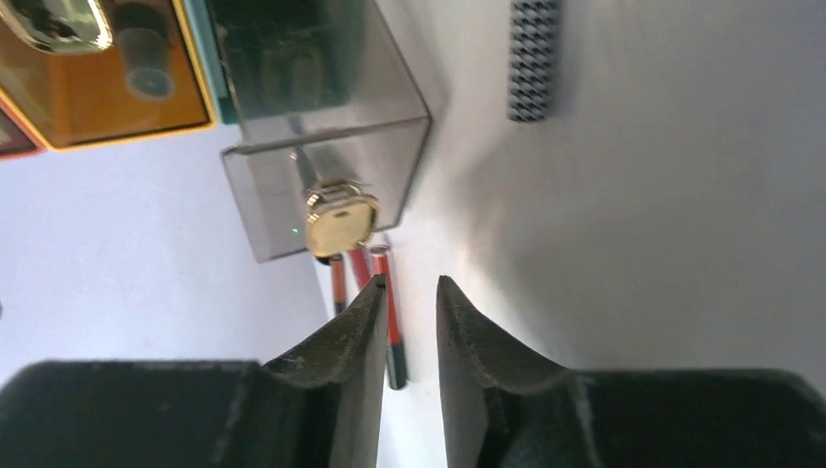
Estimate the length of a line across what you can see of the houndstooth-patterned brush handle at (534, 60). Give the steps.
Physical size ~ 1.0 cm
Edges: (509, 59), (555, 61)
Size in the image = sqrt((555 - 509)**2 + (61 - 59)**2) = 46 px
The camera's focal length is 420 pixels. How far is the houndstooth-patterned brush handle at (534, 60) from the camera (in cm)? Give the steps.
Depth = focal length * physical size / size in the image = 420 * 1.0 / 46 = 9.1 cm
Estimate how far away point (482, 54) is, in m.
0.12
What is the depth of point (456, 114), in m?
0.14
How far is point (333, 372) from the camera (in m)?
0.07
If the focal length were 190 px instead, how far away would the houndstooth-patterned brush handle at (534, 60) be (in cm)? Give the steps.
Depth = focal length * physical size / size in the image = 190 * 1.0 / 46 = 4.1 cm
